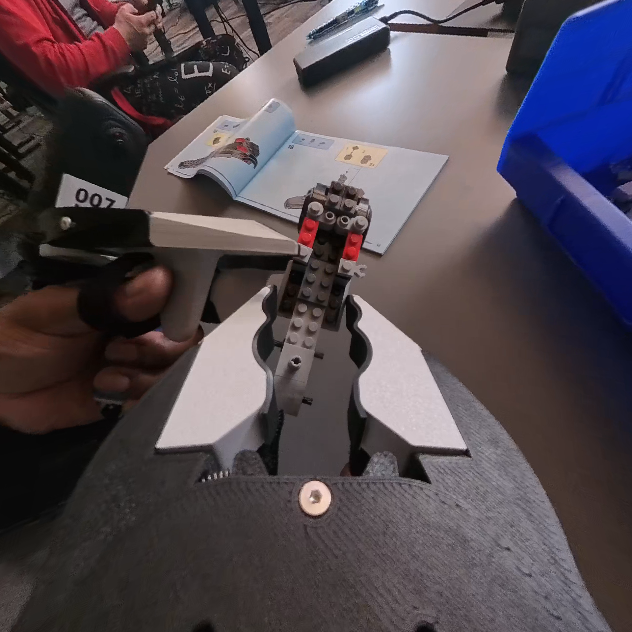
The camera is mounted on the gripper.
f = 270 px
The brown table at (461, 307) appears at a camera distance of 18.9 cm.
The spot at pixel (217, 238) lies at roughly 11.4 cm from the camera.
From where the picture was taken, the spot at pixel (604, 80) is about 15.7 cm away.
